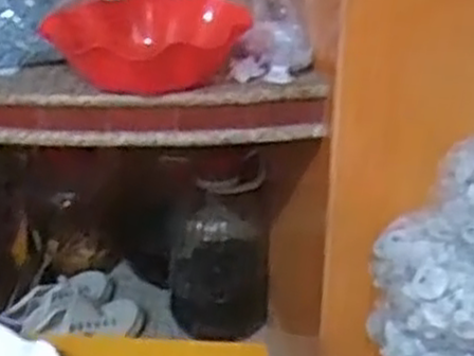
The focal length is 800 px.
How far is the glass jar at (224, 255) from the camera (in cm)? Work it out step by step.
Opposite edges: (218, 190), (217, 340)
Actual span ~ 24.6 cm
Apparent span = sqrt((218 - 217)**2 + (340 - 190)**2) = 150 px
Distance from the camera = focal length * actual span / apparent span = 800 * 24.6 / 150 = 131.2 cm
